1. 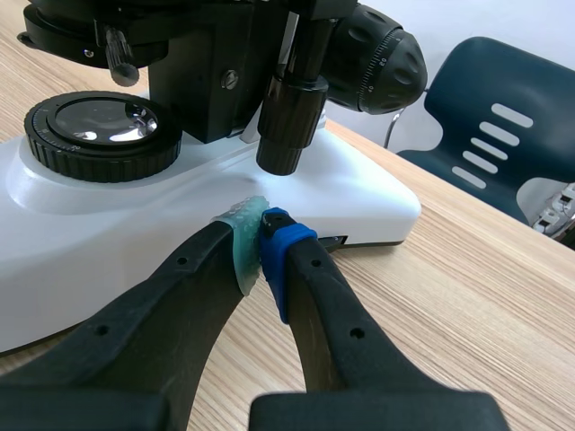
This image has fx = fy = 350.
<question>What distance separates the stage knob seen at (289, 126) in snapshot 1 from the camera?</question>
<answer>Around 15.4cm.</answer>
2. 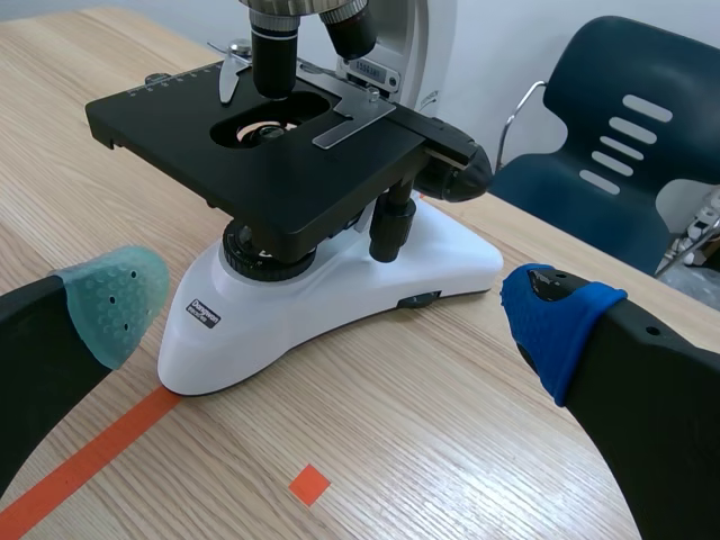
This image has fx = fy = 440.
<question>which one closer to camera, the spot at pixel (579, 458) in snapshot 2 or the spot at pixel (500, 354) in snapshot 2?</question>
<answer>The spot at pixel (579, 458) in snapshot 2.</answer>
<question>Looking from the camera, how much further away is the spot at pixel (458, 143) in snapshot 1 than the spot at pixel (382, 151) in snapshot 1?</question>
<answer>Approximately 63.6cm.</answer>
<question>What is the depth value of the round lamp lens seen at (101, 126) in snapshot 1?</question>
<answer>The round lamp lens seen at (101, 126) in snapshot 1 sits about 15.5cm away.</answer>
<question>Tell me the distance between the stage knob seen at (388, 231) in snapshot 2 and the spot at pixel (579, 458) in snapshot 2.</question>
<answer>It comes to 22.0cm.</answer>
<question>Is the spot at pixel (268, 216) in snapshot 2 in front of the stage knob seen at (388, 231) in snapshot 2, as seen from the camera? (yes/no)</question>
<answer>Yes</answer>
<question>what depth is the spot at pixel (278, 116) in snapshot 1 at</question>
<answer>Maybe 15.3cm.</answer>
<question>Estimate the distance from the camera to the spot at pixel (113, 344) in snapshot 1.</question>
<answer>About 6.1cm.</answer>
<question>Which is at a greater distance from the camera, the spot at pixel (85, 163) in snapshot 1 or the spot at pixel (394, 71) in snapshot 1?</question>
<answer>My answer is the spot at pixel (394, 71) in snapshot 1.</answer>
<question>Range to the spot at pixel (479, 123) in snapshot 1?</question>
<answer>97.4cm.</answer>
